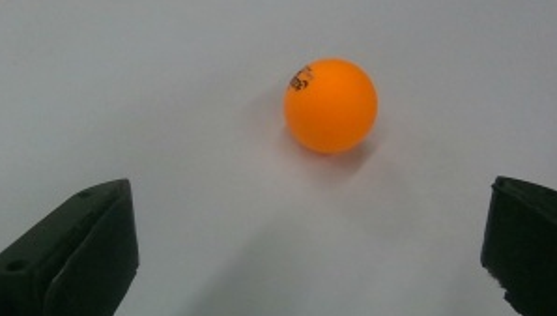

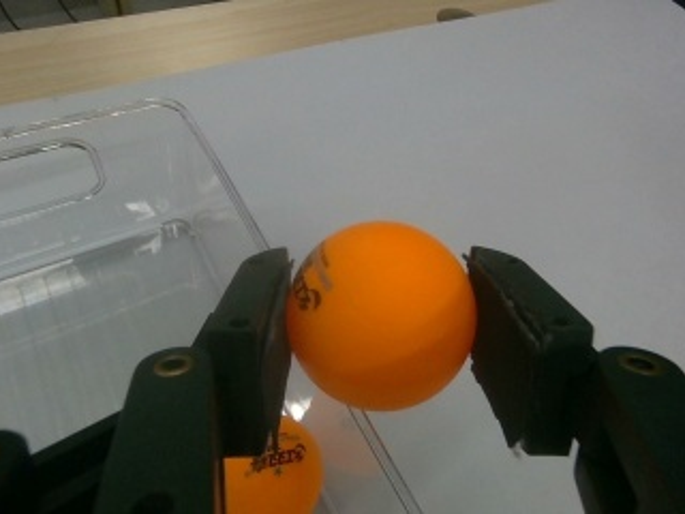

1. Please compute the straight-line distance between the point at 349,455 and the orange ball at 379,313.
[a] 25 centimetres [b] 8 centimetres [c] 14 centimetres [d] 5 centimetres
c
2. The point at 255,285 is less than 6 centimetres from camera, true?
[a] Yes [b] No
b
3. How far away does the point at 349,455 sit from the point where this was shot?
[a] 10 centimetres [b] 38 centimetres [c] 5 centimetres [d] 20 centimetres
d
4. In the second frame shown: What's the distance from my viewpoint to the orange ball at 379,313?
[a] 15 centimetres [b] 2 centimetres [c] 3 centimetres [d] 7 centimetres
d
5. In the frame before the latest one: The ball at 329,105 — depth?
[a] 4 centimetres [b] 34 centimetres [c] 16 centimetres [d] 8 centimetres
c
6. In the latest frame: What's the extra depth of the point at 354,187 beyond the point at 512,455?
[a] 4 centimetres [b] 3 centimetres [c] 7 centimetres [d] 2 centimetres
c
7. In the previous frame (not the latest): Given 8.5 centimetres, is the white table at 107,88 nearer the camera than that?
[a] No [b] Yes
a
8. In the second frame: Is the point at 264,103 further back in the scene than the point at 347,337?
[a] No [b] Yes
b
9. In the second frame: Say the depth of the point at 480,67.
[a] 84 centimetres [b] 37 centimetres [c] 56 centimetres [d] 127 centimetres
b
